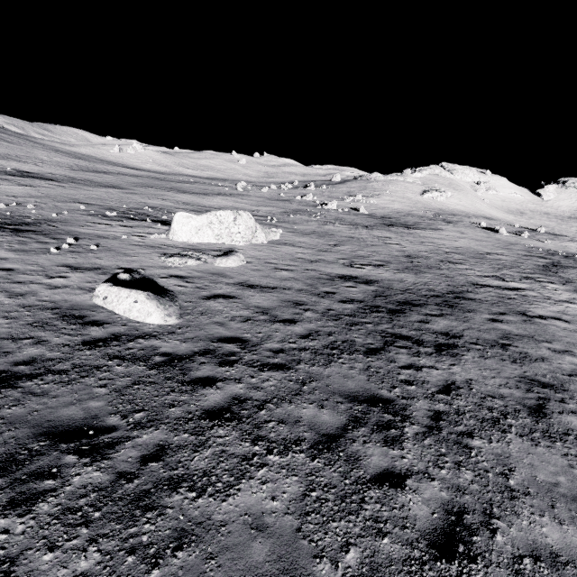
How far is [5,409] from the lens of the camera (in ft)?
16.8

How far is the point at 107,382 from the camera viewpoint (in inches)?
240

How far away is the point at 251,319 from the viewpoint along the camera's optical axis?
9766 millimetres

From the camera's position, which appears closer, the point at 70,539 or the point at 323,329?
the point at 70,539

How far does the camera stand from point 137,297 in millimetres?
8914

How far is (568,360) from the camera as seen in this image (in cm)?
1052

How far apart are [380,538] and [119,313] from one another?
8.53 metres

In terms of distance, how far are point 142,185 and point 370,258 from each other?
36.2 metres

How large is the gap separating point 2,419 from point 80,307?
461cm

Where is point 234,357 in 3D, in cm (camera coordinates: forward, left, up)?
(761, 141, -182)

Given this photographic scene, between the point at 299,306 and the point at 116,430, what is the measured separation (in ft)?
24.9

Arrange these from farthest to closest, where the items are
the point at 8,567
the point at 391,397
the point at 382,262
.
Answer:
the point at 382,262, the point at 391,397, the point at 8,567

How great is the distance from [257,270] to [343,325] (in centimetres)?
625

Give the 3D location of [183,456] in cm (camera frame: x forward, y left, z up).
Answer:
(471, 172, -275)

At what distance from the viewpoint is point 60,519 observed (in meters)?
3.65

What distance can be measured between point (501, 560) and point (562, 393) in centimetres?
667

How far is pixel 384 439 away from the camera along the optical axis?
567 centimetres

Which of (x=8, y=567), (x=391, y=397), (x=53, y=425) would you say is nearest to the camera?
(x=8, y=567)

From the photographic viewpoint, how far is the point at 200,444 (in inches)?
196

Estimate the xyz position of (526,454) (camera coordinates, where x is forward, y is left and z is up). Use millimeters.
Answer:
(5848, -4815, -3372)

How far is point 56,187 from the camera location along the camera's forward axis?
1138 inches

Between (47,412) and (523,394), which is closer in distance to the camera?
(47,412)

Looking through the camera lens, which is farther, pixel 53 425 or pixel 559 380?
pixel 559 380
